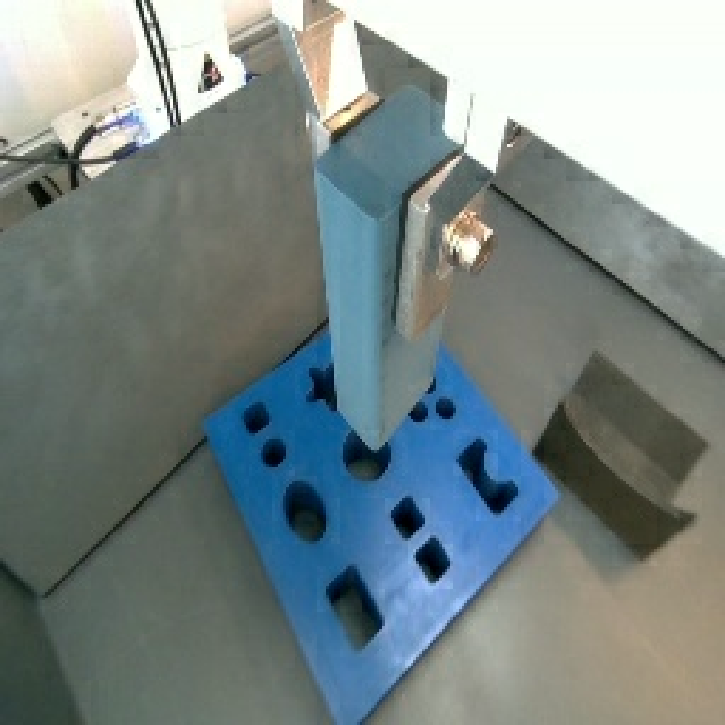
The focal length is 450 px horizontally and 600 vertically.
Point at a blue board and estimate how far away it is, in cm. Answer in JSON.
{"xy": [369, 556], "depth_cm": 35.6}
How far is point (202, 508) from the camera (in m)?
0.425
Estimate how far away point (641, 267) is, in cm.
54.3
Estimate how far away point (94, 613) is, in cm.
38.2
